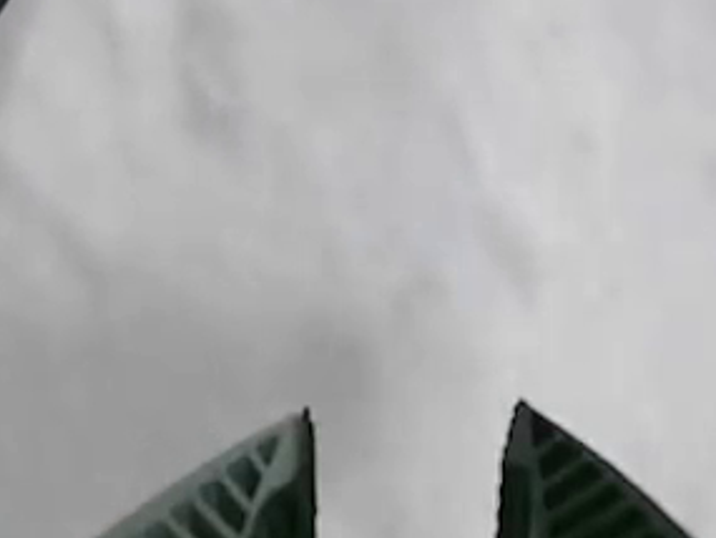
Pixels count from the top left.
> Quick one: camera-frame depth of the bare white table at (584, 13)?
13.2 centimeters
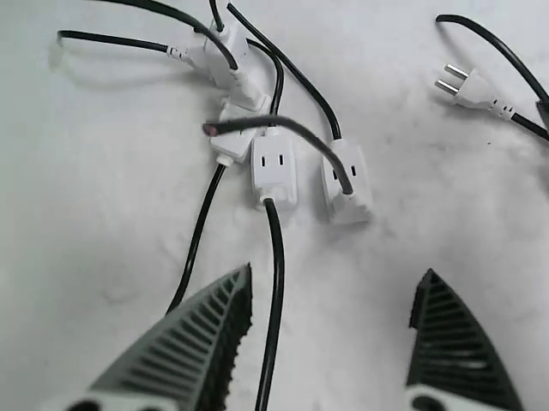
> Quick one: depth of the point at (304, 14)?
26.3 centimeters
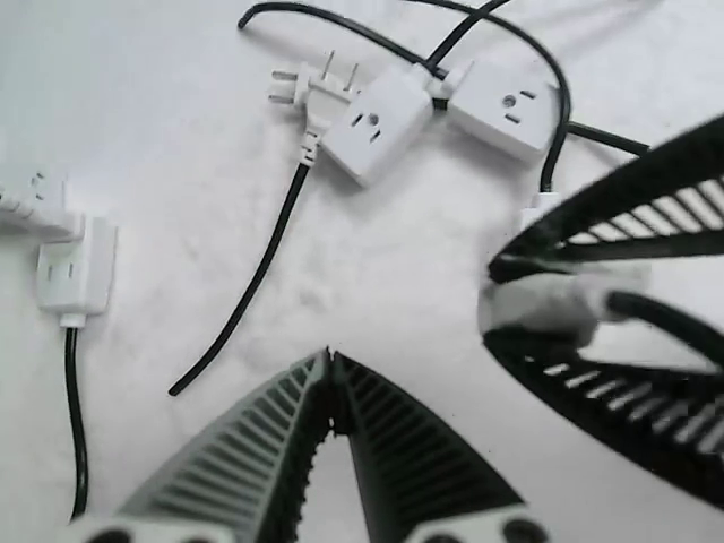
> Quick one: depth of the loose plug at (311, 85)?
21.8 centimeters
